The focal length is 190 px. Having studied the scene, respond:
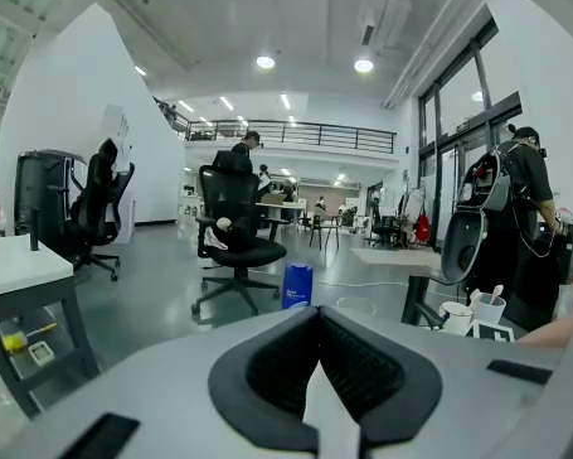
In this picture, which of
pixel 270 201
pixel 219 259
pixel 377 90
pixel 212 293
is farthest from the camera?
pixel 377 90

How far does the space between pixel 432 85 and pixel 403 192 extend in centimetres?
322.8

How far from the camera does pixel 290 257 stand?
2848mm

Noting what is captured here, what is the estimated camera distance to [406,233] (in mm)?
4125

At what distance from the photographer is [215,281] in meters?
1.581

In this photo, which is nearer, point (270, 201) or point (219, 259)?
point (219, 259)

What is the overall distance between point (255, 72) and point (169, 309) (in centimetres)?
740.6

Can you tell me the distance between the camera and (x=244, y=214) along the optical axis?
1.616 metres

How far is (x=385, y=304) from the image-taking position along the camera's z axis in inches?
58.96

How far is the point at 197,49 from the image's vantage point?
14.810 feet

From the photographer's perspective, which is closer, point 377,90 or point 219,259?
point 219,259

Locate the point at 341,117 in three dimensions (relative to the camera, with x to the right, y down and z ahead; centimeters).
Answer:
(186.1, -391.3, 581.3)

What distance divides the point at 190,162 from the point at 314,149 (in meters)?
4.691

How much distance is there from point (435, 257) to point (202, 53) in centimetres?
881.5

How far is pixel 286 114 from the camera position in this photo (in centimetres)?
658.1

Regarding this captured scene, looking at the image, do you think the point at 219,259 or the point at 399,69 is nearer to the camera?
the point at 219,259

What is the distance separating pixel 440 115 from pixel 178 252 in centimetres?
619.4

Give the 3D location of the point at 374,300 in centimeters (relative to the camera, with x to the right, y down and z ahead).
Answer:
(78.2, 66.6, 157.7)

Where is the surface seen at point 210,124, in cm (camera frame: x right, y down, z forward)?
(-313.8, -412.7, 688.1)

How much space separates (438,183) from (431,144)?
1165mm

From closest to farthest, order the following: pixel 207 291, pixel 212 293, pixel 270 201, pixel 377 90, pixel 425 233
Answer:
1. pixel 212 293
2. pixel 207 291
3. pixel 270 201
4. pixel 425 233
5. pixel 377 90

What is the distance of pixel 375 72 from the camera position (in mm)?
4513

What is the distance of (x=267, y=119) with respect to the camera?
22.176 feet
